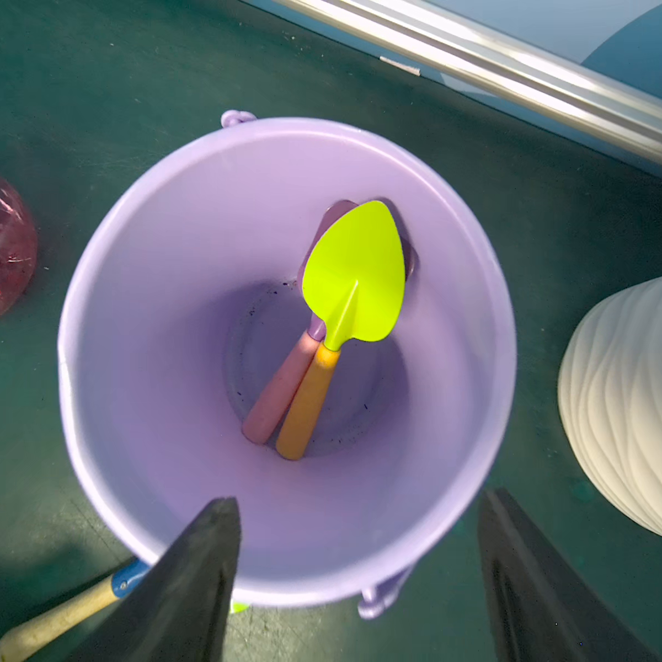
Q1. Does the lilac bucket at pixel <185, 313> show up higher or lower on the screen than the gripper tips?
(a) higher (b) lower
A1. a

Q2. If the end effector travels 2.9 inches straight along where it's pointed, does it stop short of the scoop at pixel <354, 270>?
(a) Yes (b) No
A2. a

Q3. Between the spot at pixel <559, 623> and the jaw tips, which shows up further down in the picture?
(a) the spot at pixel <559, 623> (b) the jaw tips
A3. a

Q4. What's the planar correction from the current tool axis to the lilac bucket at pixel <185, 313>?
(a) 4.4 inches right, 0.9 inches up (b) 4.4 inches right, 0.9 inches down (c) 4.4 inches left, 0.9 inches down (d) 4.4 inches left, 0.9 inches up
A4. c

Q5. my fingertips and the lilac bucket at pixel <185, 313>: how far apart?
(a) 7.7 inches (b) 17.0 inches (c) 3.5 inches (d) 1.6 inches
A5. a

